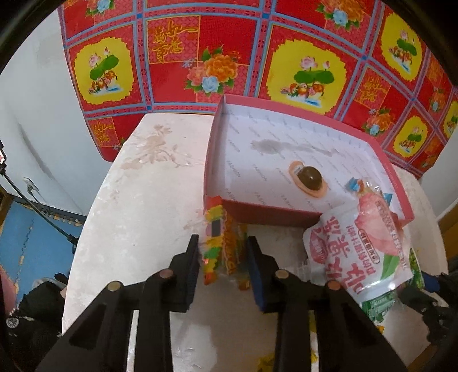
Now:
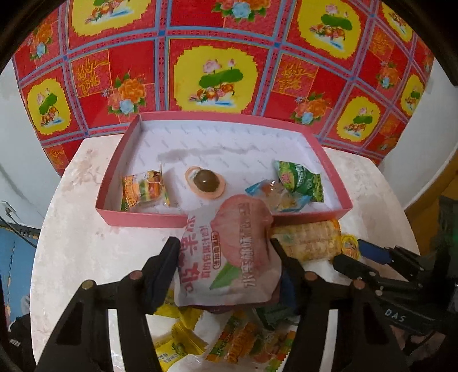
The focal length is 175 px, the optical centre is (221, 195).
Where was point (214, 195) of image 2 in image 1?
[318, 193]
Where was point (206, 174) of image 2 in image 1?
[312, 171]
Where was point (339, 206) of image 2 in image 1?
[402, 216]
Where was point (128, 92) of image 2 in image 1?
[217, 68]
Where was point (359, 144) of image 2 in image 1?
[407, 159]
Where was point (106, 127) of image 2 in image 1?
[178, 103]
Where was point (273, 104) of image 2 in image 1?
[351, 112]
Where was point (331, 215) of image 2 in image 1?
[400, 223]
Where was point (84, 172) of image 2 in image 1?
[154, 149]
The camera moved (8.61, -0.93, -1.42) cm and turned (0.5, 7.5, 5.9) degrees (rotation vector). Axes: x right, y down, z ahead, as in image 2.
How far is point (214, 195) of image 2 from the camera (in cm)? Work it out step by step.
Match in image 1: (318, 193)
Lens distortion: too large to triangulate
Estimated depth ≈ 18.8 cm
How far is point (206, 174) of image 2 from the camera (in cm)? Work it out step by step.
Match in image 1: (312, 171)
Lens distortion: too large to triangulate
Estimated depth ≈ 18.8 cm
